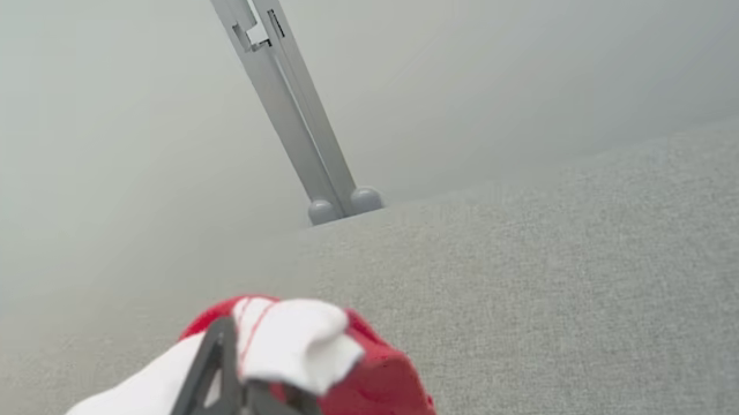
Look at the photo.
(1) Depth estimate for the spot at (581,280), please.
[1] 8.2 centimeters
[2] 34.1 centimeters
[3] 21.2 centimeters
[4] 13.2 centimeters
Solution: [2] 34.1 centimeters
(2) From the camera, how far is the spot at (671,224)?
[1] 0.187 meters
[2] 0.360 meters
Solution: [2] 0.360 meters
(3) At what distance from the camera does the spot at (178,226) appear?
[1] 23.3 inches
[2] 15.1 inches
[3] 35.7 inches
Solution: [3] 35.7 inches
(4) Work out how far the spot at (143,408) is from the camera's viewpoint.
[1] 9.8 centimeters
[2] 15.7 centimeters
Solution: [1] 9.8 centimeters
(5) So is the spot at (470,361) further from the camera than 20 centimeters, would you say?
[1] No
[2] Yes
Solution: [2] Yes
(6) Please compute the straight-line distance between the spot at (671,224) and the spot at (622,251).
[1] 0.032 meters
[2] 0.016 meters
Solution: [1] 0.032 meters
